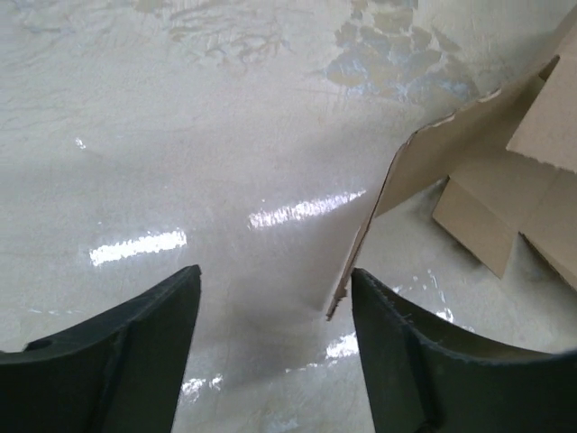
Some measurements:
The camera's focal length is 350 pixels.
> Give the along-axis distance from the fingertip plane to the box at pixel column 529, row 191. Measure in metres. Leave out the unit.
0.085
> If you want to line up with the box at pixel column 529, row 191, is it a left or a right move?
right
